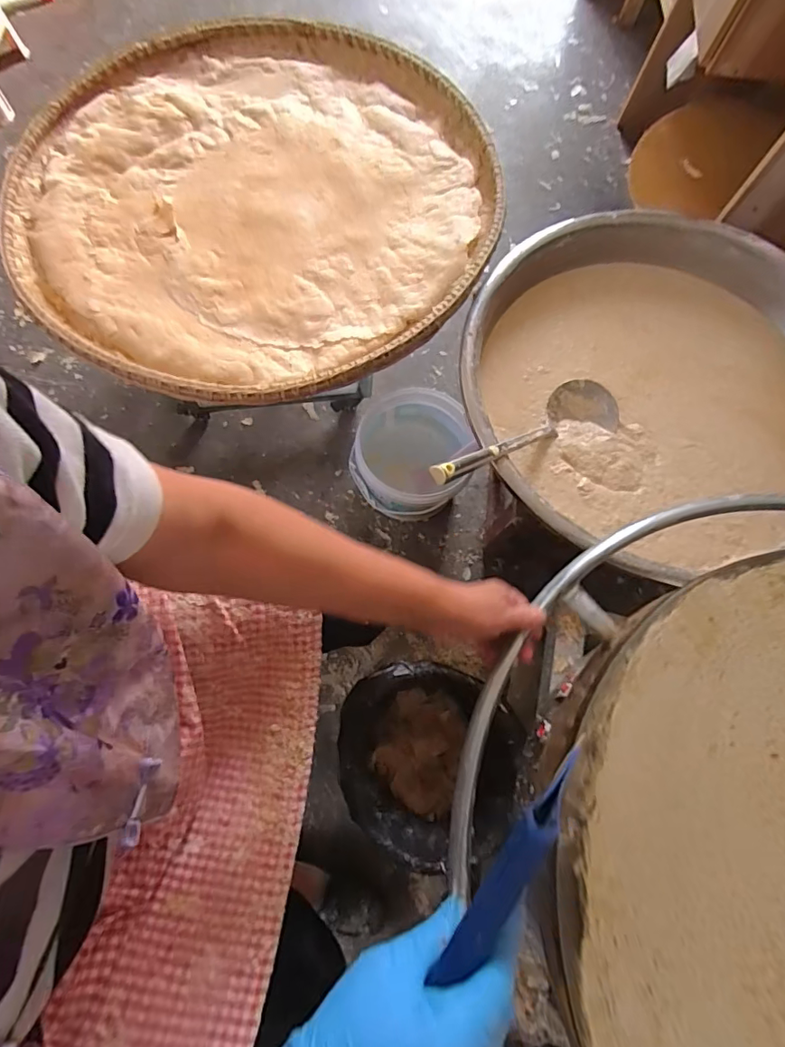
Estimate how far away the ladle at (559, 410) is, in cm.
70.5
